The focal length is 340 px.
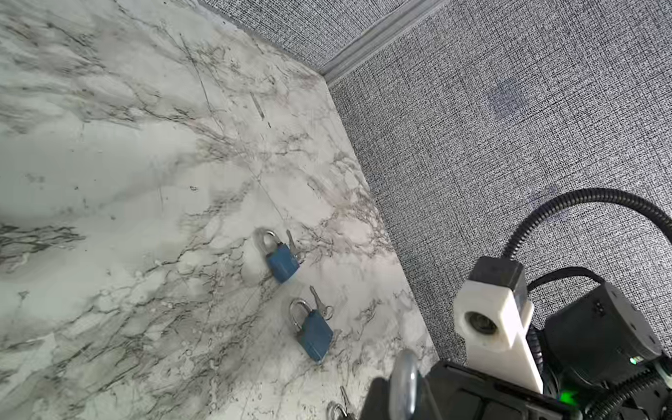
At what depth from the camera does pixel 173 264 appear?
333 millimetres

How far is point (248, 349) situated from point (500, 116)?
639 mm

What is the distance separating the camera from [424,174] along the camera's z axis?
2.528ft

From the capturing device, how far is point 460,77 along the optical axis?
2.363 ft

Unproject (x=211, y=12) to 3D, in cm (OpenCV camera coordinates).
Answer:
(-18.3, -28.2, 55.1)

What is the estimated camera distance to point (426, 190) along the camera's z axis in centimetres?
77.0

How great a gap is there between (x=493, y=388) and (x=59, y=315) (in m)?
0.290

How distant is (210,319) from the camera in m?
0.338

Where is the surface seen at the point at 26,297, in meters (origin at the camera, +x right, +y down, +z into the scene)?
(-0.190, 0.051, 0.251)

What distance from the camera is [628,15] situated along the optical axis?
55.6cm

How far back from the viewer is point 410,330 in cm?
64.6

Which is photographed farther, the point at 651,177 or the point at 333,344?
the point at 651,177

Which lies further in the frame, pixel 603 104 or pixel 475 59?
pixel 475 59

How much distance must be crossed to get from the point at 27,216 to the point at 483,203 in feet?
2.277

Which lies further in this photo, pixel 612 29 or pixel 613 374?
pixel 612 29

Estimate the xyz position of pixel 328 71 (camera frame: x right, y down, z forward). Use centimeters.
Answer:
(-1.1, -32.5, 85.2)

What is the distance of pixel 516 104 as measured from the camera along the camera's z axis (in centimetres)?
66.4

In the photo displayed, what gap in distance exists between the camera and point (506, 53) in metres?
0.670

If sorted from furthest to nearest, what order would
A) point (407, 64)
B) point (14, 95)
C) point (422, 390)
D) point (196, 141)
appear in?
point (407, 64) → point (196, 141) → point (14, 95) → point (422, 390)

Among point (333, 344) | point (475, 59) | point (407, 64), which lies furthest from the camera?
point (407, 64)

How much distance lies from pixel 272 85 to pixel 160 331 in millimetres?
427

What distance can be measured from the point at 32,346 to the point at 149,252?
93 millimetres

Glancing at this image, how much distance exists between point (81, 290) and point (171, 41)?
0.307 meters
